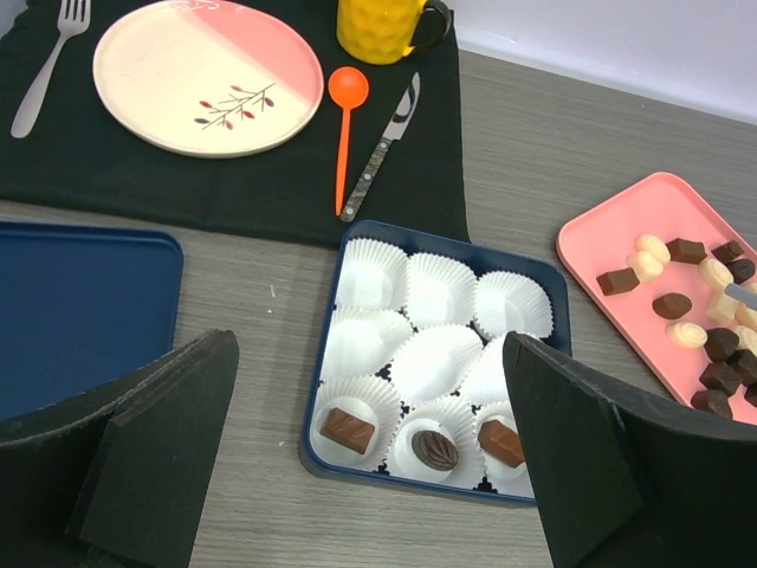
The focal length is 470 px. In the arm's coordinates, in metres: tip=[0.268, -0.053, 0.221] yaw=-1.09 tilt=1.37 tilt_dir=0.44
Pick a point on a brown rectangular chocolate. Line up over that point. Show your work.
Brown rectangular chocolate: at (343, 428)
Going straight down, the gripper lands at: (311, 447)
Error right in the image ≈ 0.021 m
Error up in the image ≈ 0.012 m
Image right, in the arm's axes = (cos(yaw), sin(yaw)) = (cos(-1.09), sin(-1.09)) = (0.462, -0.887)
Image up, in the arm's axes = (-sin(yaw), cos(yaw)) = (0.887, 0.462)
Move = error right · image right + error up · image up = 0.021 · (0.462, -0.887) + 0.012 · (0.887, 0.462) = (0.020, -0.013) m
Goal = tip + move = (0.268, -0.053) + (0.020, -0.013) = (0.288, -0.066) m
Distance to move = √(0.020² + (-0.013)²) = 0.024 m
Already lined up (within 0.02 m)? 0.024 ≥ 0.02, so no
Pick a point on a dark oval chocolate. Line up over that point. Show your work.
Dark oval chocolate: at (434, 450)
Going straight down, the gripper lands at: (311, 447)
Error right in the image ≈ 0.086 m
Error up in the image ≈ -0.001 m
Image right, in the arm's axes = (cos(yaw), sin(yaw)) = (cos(-1.09), sin(-1.09)) = (0.462, -0.887)
Image up, in the arm's axes = (-sin(yaw), cos(yaw)) = (0.887, 0.462)
Move = error right · image right + error up · image up = 0.086 · (0.462, -0.887) + (-0.001) · (0.887, 0.462) = (0.039, -0.077) m
Goal = tip + move = (0.268, -0.053) + (0.039, -0.077) = (0.307, -0.130) m
Distance to move = √(0.039² + (-0.077)²) = 0.086 m
Already lined up (within 0.02 m)? 0.086 ≥ 0.02, so no
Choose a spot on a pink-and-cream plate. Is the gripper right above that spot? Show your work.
Pink-and-cream plate: at (206, 77)
Going straight down, the gripper lands at: (311, 447)
Error right in the image ≈ -0.122 m
Error up in the image ≈ 0.333 m
Image right, in the arm's axes = (cos(yaw), sin(yaw)) = (cos(-1.09), sin(-1.09)) = (0.462, -0.887)
Image up, in the arm's axes = (-sin(yaw), cos(yaw)) = (0.887, 0.462)
Move = error right · image right + error up · image up = -0.122 · (0.462, -0.887) + 0.333 · (0.887, 0.462) = (0.239, 0.262) m
Goal = tip + move = (0.268, -0.053) + (0.239, 0.262) = (0.507, 0.209) m
Distance to move = √(0.239² + 0.262²) = 0.355 m
Lined up (within 0.02 m)? 0.355 ≥ 0.02, so no
